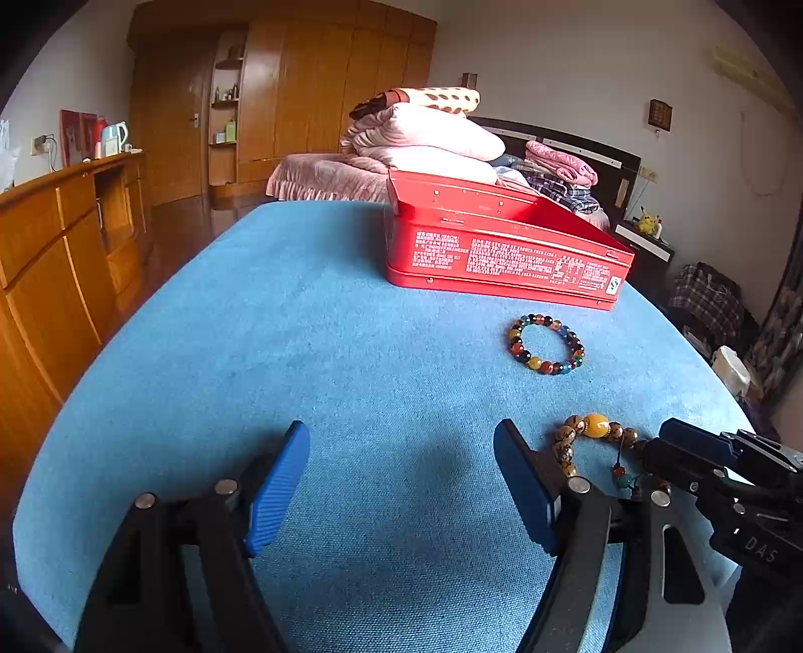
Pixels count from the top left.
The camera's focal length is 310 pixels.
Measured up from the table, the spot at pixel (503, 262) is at 3.2 cm.
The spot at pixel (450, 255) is 3.1 cm above the table.
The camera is 11.4 cm above the table.
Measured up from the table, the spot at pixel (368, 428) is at 0.0 cm.
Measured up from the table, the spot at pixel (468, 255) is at 3.3 cm.
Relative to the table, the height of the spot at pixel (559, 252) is 5.0 cm.
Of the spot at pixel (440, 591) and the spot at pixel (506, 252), the spot at pixel (440, 591) is lower.
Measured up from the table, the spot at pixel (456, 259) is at 2.9 cm.
